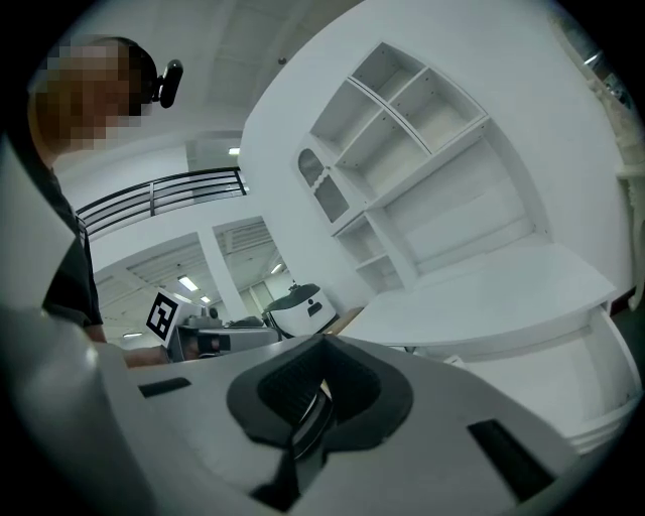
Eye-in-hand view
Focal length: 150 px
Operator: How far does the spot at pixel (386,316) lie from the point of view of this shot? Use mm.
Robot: 655 millimetres
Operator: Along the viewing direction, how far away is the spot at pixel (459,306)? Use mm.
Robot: 399 millimetres
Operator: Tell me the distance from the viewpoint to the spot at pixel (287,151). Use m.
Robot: 1.400 metres
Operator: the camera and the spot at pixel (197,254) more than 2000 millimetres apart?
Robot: Yep
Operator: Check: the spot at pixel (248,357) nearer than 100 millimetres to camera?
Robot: Yep
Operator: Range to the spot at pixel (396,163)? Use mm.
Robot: 764 millimetres
